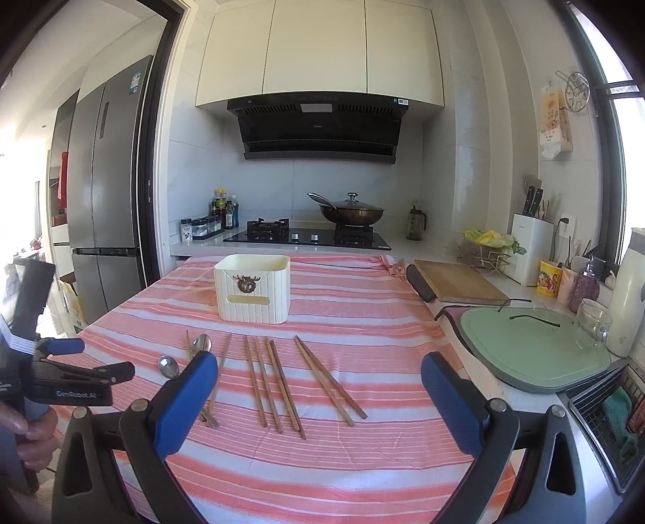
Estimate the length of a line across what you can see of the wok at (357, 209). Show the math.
Actual size ≈ 29.3 cm
Edges: (320, 209), (382, 209)
Size in the image = 382 - 320 = 62 px
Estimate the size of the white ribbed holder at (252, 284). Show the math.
Actual size ≈ 16.6 cm
Edges: (215, 289), (290, 289)
Size in the image = 290 - 215 = 75 px
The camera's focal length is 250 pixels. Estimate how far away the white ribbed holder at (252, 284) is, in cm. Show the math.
Depth = focal length · actual size / size in the image = 250 · 16.6 / 75 = 55.3 cm
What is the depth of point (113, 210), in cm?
91.5
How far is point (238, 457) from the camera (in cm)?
22.7
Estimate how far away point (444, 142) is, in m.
0.939
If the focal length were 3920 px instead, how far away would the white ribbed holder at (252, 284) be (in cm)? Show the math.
Depth = focal length · actual size / size in the image = 3920 · 16.6 / 75 = 867.6 cm
